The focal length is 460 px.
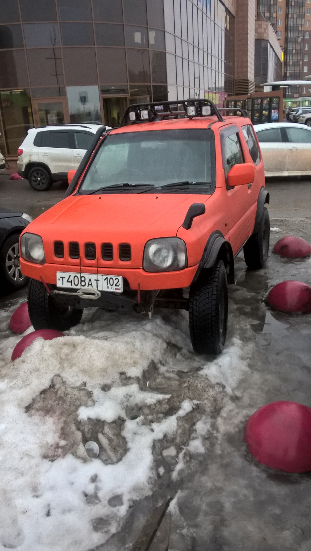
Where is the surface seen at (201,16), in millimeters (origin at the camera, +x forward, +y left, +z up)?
(29609, -2980, 16787)

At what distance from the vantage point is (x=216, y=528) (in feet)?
7.61

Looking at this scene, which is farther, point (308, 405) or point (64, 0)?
point (64, 0)

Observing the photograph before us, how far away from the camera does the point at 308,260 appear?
6.56m

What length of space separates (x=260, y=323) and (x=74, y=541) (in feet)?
9.58

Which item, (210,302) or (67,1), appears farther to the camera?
(67,1)

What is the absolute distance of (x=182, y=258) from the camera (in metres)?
3.29

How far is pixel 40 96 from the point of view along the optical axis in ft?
65.6

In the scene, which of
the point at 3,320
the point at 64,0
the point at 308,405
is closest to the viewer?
the point at 308,405

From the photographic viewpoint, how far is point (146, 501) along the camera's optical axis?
2.48m

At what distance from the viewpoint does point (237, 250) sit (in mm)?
4605

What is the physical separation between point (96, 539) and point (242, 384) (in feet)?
5.28

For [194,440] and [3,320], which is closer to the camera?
[194,440]

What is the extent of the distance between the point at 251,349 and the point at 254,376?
0.45 meters

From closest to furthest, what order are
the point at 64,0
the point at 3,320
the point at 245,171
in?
the point at 245,171, the point at 3,320, the point at 64,0

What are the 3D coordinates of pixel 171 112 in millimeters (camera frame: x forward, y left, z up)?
(5406, -194, 1933)

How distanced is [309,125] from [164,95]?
62.6ft

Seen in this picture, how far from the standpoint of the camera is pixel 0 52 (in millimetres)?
19375

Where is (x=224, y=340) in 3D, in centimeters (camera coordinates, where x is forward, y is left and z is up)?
(404, -61, -57)

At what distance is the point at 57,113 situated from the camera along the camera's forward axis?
803 inches

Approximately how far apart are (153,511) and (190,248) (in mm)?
1705

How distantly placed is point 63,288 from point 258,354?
69.0 inches

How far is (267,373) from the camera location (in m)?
3.65
